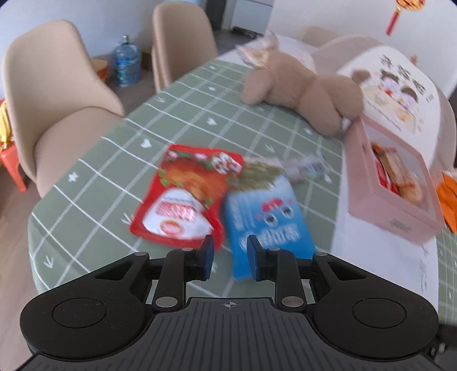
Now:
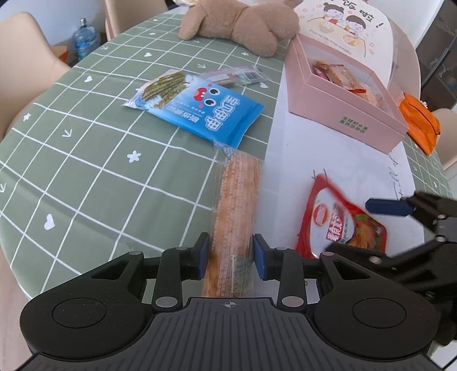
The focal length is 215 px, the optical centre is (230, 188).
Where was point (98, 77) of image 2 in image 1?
[157, 144]
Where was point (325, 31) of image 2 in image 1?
[379, 102]
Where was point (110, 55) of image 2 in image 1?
[168, 112]
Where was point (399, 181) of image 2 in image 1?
[426, 273]
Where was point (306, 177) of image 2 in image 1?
hidden
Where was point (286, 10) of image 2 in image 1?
[353, 88]
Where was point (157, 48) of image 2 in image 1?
[219, 113]
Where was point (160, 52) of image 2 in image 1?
[224, 120]
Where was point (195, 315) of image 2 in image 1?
on the gripper
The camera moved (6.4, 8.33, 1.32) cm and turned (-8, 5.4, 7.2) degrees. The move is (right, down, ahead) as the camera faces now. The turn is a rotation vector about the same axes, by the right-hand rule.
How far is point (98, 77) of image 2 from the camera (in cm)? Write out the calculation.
In image 1: (157, 144)
Lens distortion: too large to triangulate
Depth: about 24.5 cm
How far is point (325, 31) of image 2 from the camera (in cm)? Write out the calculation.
In image 1: (379, 102)
Lens distortion: too large to triangulate
Depth: about 39.4 cm
